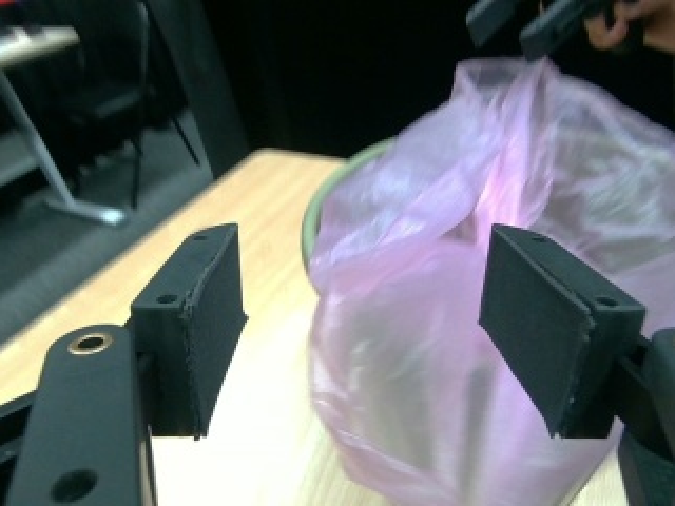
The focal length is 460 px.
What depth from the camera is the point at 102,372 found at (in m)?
0.063

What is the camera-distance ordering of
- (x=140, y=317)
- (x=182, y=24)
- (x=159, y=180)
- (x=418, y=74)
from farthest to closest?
(x=159, y=180) > (x=182, y=24) > (x=418, y=74) > (x=140, y=317)

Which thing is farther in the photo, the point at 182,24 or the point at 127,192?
the point at 127,192

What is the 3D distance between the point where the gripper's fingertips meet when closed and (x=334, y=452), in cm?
28.3

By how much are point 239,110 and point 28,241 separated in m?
1.092

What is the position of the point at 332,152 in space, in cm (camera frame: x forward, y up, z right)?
(162.0, 35.4, -1.9)

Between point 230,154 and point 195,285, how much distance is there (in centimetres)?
174.9

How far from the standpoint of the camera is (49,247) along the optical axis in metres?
1.859

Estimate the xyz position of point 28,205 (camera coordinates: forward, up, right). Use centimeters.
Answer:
(217.5, 23.0, -150.1)

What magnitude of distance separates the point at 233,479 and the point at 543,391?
0.321 meters

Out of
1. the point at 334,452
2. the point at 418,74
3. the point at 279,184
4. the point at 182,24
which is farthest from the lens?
the point at 182,24

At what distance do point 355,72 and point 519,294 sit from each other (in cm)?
140.4

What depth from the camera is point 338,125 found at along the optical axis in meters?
1.534

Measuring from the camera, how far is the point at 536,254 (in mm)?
92

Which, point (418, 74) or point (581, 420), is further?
point (418, 74)

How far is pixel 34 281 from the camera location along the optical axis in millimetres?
1688

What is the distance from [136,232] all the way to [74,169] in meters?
0.725

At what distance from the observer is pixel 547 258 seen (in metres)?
0.090

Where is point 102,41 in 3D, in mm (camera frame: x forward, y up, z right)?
(2152, 1015, -1126)

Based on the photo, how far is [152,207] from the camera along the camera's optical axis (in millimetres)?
2025

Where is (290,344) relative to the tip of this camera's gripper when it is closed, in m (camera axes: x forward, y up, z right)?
(0.334, -0.082, -0.054)

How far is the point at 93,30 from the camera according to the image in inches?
84.25

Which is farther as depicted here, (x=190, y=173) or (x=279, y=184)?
(x=190, y=173)

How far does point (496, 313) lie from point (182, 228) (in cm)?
59.1

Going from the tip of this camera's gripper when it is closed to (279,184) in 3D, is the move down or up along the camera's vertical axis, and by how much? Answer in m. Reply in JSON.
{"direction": "up", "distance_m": 0.113}

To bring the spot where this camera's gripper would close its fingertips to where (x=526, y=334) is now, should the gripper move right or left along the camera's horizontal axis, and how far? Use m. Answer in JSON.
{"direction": "right", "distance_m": 0.031}

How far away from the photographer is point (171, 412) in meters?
0.079
